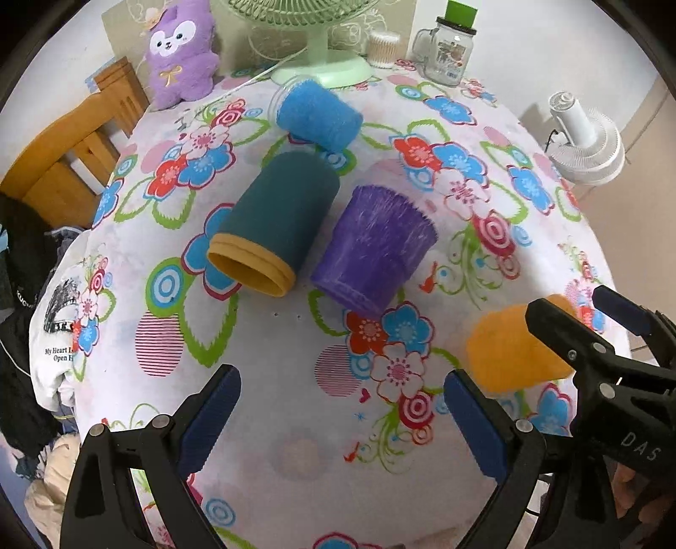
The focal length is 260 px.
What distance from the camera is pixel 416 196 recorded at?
0.238 m

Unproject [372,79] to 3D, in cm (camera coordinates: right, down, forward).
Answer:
(5.5, -36.7, 32.7)

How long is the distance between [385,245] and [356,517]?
0.661ft

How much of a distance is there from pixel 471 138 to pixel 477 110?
119 mm

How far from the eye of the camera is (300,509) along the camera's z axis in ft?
0.478

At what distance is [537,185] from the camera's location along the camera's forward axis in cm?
26.4

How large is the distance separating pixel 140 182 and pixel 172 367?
0.823 ft

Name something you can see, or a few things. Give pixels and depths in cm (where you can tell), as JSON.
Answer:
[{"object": "blue cup", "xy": [317, 115], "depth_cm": 21.0}, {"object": "wooden chair", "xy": [58, 188]}, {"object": "purple cup", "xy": [374, 249], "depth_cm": 15.0}]

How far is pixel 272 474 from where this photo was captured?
6.11 inches

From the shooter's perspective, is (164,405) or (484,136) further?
(484,136)

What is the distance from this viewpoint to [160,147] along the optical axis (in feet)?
0.867

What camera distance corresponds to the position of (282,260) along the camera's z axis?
15.9 cm

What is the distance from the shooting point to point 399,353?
18.9 cm

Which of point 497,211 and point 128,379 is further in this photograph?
point 497,211

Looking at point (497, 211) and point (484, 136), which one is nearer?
point (497, 211)

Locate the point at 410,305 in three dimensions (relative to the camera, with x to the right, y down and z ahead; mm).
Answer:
(56, 9, 202)

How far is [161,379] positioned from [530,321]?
0.861 ft

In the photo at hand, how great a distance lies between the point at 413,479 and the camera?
0.514ft
